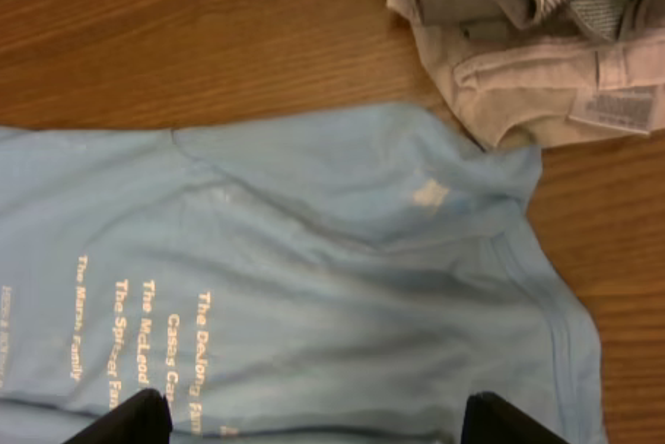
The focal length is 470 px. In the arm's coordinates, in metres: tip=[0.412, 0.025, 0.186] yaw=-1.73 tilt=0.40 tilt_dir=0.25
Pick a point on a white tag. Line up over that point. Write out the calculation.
White tag: pixel (616, 110)
Spot straight below the gripper: (370, 281)
Error right in the image: about 0.120 m
Error up in the image: about 0.092 m
Image right, in the arm's axes = (cos(yaw), sin(yaw)) = (cos(-1.73), sin(-1.73)) = (-0.159, -0.987)
Image up, in the arm's axes = (-sin(yaw), cos(yaw)) = (0.987, -0.159)
Move = error right * image right + error up * image up = 0.120 * (-0.159, -0.987) + 0.092 * (0.987, -0.159) = (0.072, -0.133) m
Target = tip + move = (0.412, 0.025) + (0.072, -0.133) = (0.484, -0.108) m
Length of the move = sqrt(0.072^2 + (-0.133)^2) = 0.151 m
Lined up already (within 0.02 m)? 0.151 >= 0.02, so no
